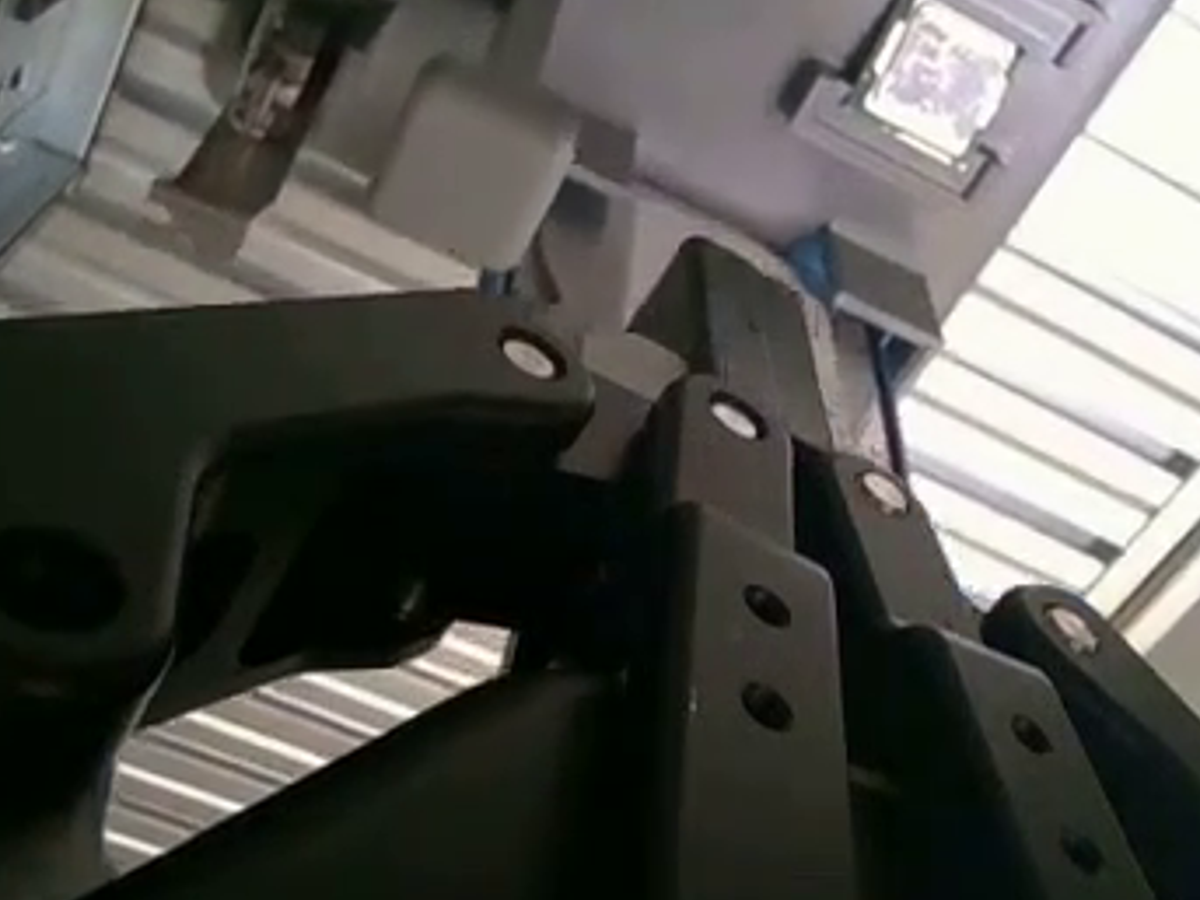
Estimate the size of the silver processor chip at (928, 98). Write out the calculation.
Physical span ≈ 3.5 cm
Endpoints: (906, 142), (969, 17)
Apparent span = √((969 − 906)² + (142 − 17)²) = 140 px
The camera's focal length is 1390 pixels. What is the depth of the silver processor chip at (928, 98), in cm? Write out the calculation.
Distance from the camera = focal length × physical span / apparent span = 1390 × 3.5 / 140 = 34.8 cm
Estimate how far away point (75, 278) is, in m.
0.406
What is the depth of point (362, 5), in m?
0.347
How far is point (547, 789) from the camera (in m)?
0.078
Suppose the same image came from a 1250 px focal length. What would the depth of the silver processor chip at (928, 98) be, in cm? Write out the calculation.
Distance from the camera = focal length × physical span / apparent span = 1250 × 3.5 / 140 = 31.2 cm
